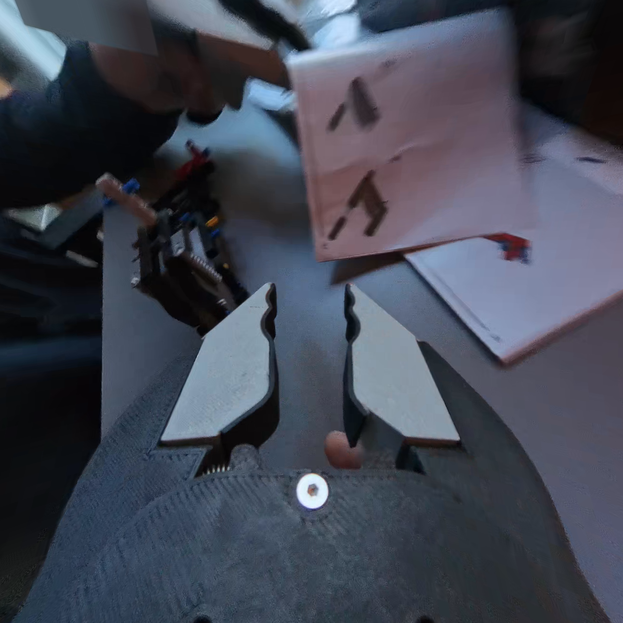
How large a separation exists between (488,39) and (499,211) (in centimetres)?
9.7

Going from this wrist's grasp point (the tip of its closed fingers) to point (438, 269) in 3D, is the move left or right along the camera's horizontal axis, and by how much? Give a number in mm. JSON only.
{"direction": "right", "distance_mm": 77}

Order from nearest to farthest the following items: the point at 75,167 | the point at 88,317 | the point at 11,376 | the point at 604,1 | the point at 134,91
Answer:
the point at 604,1 < the point at 134,91 < the point at 11,376 < the point at 75,167 < the point at 88,317

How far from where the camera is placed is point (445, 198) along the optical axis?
0.163 meters

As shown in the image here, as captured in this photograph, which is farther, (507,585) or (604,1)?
(604,1)

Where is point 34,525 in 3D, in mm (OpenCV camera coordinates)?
(-280, 216, 264)

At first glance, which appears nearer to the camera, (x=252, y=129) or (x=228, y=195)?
(x=228, y=195)

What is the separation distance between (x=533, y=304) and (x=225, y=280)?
7.39 inches

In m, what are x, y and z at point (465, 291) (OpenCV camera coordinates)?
(0.087, -0.011, 0.148)

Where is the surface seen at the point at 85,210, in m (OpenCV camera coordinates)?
(-0.439, -0.197, 0.507)

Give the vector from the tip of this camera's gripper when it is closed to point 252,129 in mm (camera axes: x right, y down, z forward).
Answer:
(-62, -180, 127)

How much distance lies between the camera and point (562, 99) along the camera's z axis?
6.13 inches

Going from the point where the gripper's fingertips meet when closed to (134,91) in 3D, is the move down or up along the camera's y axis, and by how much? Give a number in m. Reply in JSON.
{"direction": "up", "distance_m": 0.183}

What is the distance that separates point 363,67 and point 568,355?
0.190 meters

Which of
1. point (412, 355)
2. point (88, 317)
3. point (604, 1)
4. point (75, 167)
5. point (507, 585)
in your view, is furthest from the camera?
point (88, 317)

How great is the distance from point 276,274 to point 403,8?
0.248 m

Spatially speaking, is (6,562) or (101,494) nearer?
(101,494)

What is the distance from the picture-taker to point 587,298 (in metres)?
0.128

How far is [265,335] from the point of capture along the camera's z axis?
0.312 feet

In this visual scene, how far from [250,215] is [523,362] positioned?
0.221 m

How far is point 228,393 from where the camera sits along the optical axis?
7.4cm

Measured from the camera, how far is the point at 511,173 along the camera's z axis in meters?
0.158

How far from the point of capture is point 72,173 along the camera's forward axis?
308 millimetres

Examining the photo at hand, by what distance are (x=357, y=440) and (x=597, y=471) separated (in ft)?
0.370

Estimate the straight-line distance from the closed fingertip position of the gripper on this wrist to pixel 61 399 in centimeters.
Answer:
34.7

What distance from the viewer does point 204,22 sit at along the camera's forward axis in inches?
6.00

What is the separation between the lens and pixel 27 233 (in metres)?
0.534
